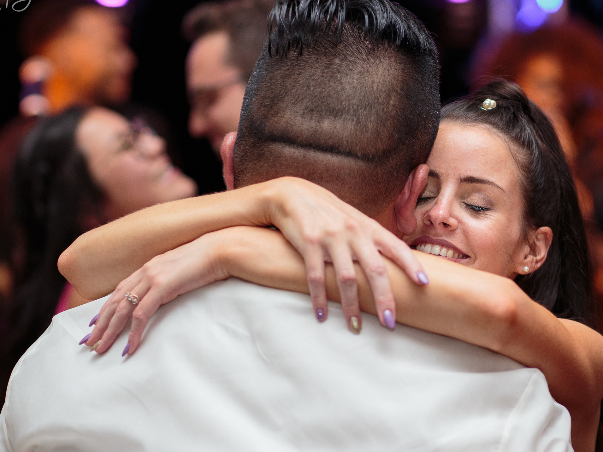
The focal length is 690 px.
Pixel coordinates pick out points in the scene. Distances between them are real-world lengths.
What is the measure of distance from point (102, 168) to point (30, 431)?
63.8 inches

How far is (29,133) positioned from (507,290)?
2.20 m

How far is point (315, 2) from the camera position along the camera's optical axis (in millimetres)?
1178

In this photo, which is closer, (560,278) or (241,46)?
(560,278)

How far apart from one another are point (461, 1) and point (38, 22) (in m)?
2.99

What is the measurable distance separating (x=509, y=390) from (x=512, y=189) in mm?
662

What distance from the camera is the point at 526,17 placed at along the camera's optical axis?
507 cm

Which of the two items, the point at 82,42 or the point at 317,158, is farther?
the point at 82,42

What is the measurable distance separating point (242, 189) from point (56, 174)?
1638 mm

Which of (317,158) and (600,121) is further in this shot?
(600,121)

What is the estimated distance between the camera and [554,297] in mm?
1670

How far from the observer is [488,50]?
174 inches

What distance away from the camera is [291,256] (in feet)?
3.46

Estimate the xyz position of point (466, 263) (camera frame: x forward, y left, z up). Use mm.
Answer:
(1495, -363, -83)

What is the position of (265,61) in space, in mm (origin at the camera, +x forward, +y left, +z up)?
(1205, 62, 289)

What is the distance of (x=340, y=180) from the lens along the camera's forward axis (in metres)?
1.14

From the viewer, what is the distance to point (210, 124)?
2.60 meters

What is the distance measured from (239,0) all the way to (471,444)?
6.99ft

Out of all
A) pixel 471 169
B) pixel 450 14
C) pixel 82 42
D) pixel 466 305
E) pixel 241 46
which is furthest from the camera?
pixel 450 14

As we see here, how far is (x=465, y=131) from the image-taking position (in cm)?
155

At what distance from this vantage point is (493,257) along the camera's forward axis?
1502mm

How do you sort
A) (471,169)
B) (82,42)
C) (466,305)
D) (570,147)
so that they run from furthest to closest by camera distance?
1. (82,42)
2. (570,147)
3. (471,169)
4. (466,305)

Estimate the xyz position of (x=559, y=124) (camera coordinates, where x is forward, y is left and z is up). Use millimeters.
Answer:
(3384, -1286, 505)
